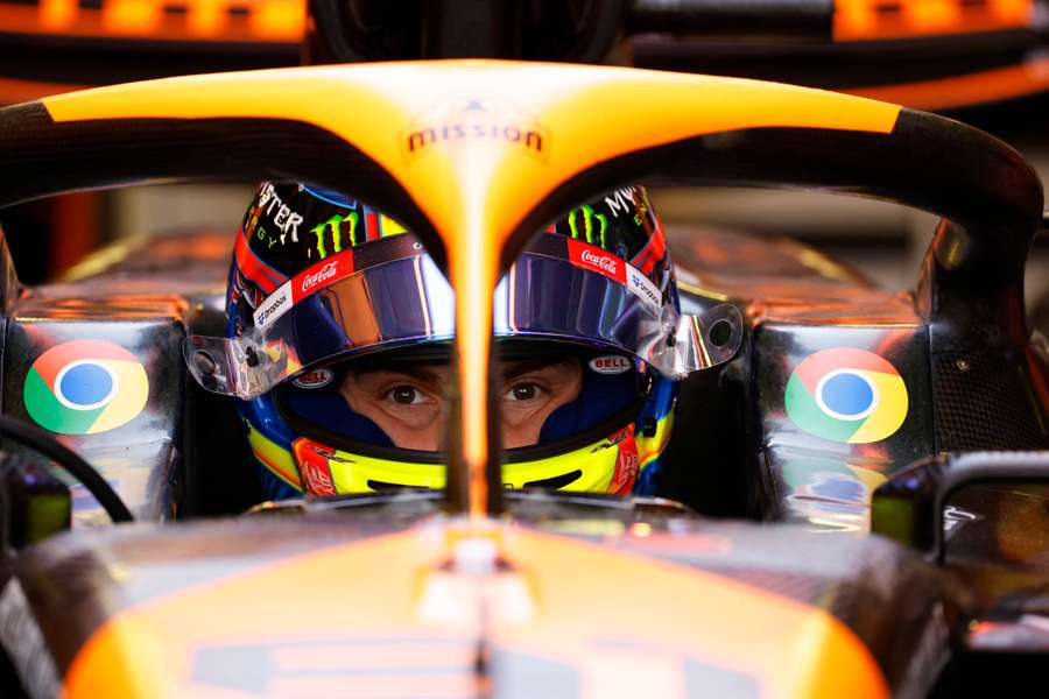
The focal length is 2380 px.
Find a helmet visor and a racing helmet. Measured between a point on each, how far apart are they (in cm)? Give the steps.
Helmet visor: pixel (427, 315), depth: about 128.8 cm
Racing helmet: pixel (403, 322), depth: about 128.8 cm
Gap across the image: about 1.3 cm
Depth gap = 128.8 - 128.8 = 0.0 cm
Total distance = sqrt(gap across the image^2 + depth gap^2) = sqrt(1.3^2 + 0.0^2) = 1.3 cm
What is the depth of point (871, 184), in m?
1.135
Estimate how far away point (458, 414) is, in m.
0.990
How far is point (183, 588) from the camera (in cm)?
93.0
